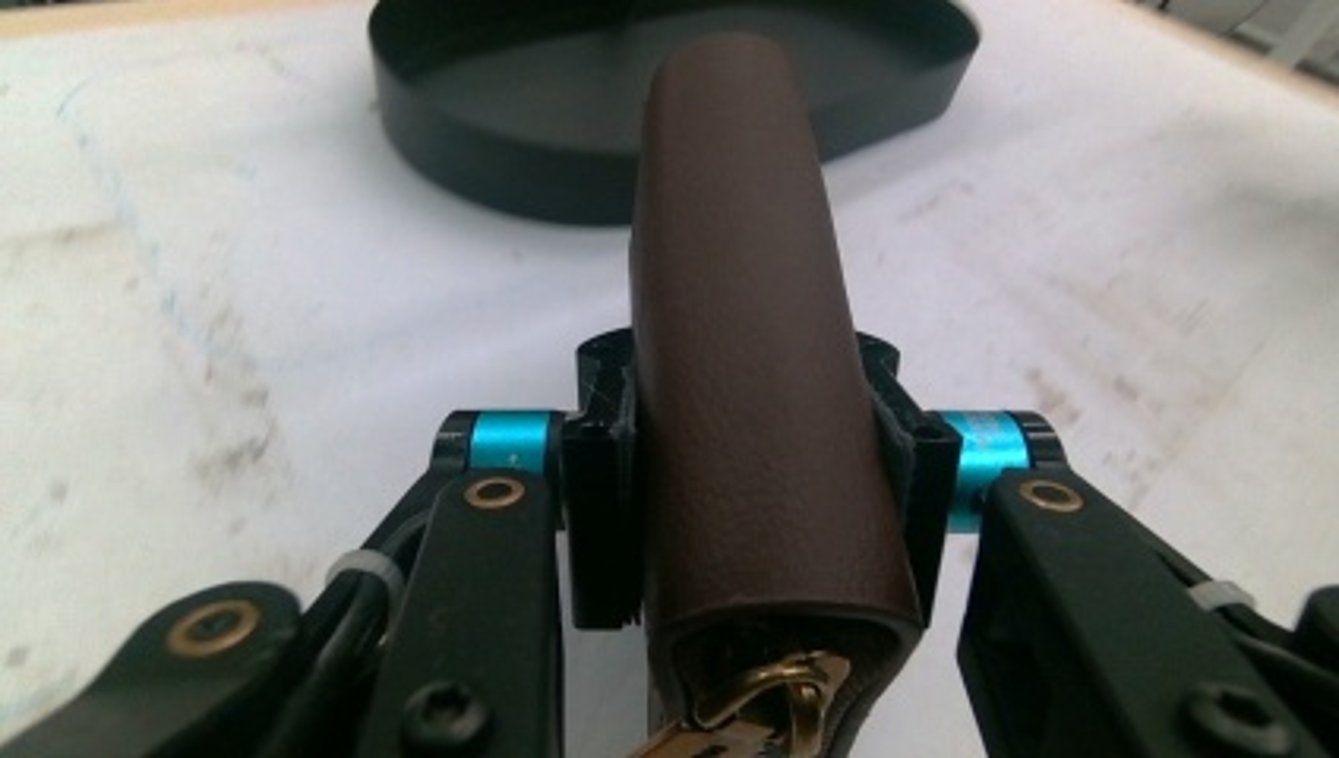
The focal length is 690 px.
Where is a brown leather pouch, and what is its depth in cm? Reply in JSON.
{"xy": [778, 576], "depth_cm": 7.3}
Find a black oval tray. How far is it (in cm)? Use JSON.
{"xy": [513, 77], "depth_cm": 29.0}
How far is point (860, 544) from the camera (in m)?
0.076
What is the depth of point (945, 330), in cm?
22.7
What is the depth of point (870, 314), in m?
0.226
